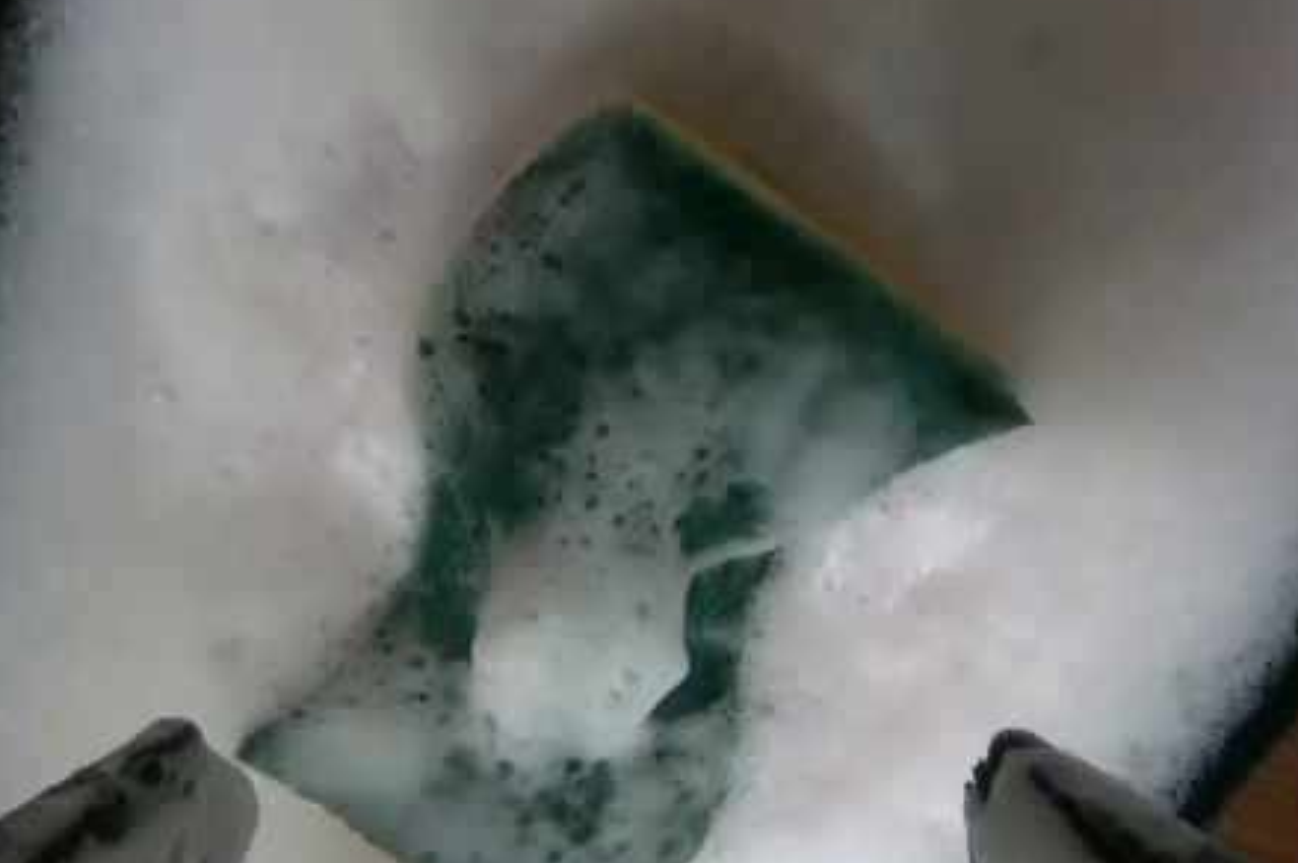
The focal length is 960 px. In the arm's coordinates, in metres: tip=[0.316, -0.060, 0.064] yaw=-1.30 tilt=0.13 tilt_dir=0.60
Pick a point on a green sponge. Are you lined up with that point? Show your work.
Green sponge: at (646, 500)
Where the gripper would land: (601, 563)
Error right in the image ≈ 0.006 m
Error up in the image ≈ 0.010 m
Image right, in the arm's axes = (cos(yaw), sin(yaw)) = (cos(-1.30), sin(-1.30)) = (0.267, -0.964)
Image up, in the arm's axes = (-sin(yaw), cos(yaw)) = (0.964, 0.267)
Move = error right × image right + error up × image up = 0.006 × (0.267, -0.964) + 0.010 × (0.964, 0.267) = (0.011, -0.003) m
New position = tip + move = (0.316, -0.060) + (0.011, -0.003) = (0.327, -0.063) m
Length of the move = √(0.011² + (-0.003)²) = 0.011 m
Lined up (within 0.02 m)? 0.011 < 0.02, so yes
